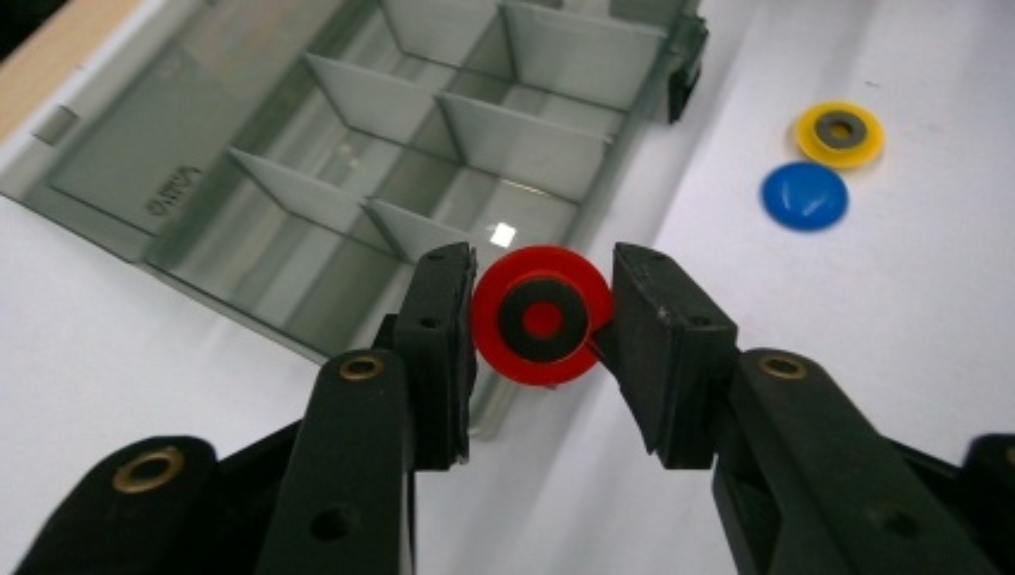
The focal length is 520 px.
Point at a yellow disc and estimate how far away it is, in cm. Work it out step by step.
Pixel: (841, 135)
Edge pixels: (801, 116), (876, 153)
Size in pixels = sqrt((876 - 801)^2 + (153 - 116)^2) = 84 px
True size: about 2.9 cm
Depth = focal length * true size / size in pixels = 520 * 2.9 / 84 = 18.0 cm
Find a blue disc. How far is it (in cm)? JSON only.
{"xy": [805, 197], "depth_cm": 18.3}
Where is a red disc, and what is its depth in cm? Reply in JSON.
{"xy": [539, 262], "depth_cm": 9.8}
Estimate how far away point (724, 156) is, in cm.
20.2
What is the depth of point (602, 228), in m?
0.20
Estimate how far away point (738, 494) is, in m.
0.07
